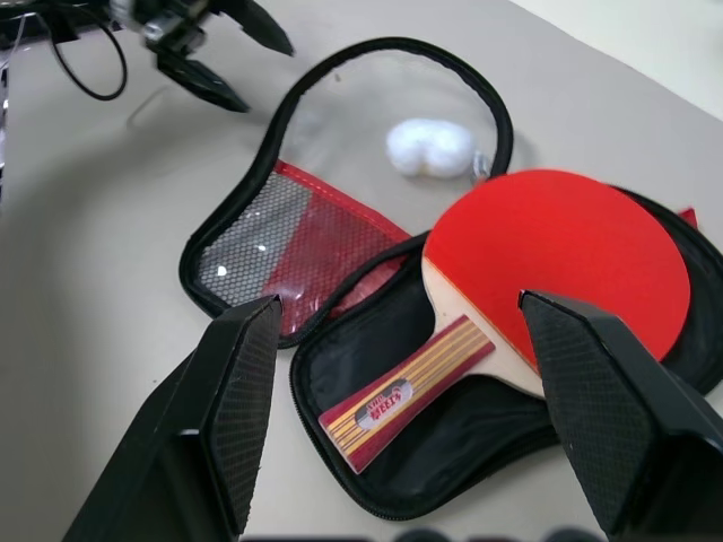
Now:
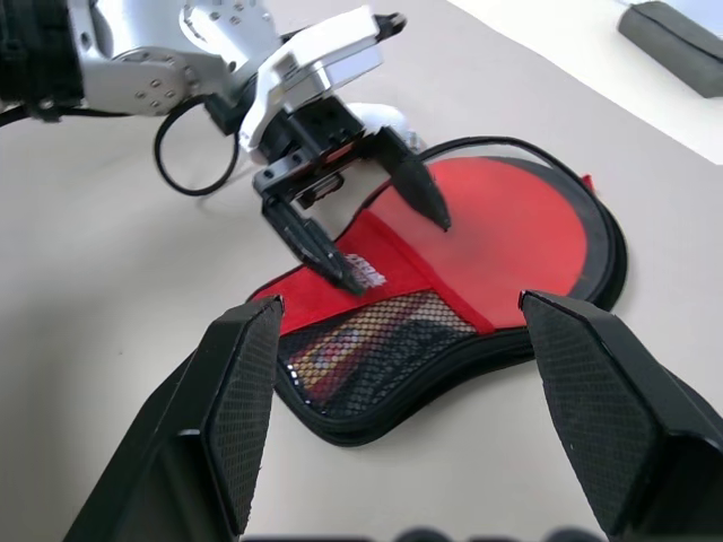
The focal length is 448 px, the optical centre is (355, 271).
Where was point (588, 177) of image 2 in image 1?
[690, 212]
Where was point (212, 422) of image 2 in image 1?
on the gripper
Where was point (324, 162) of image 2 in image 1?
moved
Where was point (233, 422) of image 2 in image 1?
on the gripper
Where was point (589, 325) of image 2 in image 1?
on the gripper
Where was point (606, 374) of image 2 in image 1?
on the gripper
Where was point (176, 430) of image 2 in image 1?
on the gripper
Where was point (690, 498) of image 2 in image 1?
on the gripper
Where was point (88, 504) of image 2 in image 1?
on the gripper
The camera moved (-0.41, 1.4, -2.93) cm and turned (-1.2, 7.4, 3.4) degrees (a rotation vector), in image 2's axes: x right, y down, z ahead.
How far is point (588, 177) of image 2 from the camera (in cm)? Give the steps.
In image 1: (690, 212)
Lens distortion: small
With the camera's turn undone = (690, 212) rotated by (1.2, -7.4, -3.4) degrees = (604, 191)
Parallax in x = 604 - 588 = 16 px
Pixels from centre = 604 - 355 = 249 px
Depth = (focal length × move right - pixels from centre × move ahead) / parallax = (448 × (-0.41) - 249 × (-2.93)) / 16 = (-183.68 - (-729.57)) / 16 = 545.89 / 16 = 34.1 cm
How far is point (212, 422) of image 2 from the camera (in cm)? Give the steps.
In image 1: it moves with the camera, so can't triangulate
Depth by eye ≈ 6.1 cm
